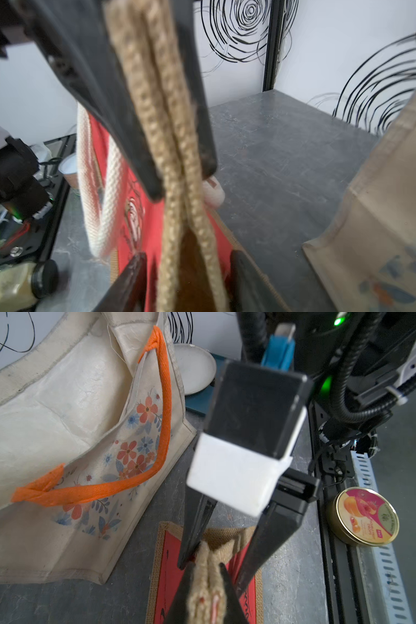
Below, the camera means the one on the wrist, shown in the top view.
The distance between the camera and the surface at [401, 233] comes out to 17.3 cm.
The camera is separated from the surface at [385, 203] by 17.9 cm.
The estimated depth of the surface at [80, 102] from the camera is 6.6 cm.
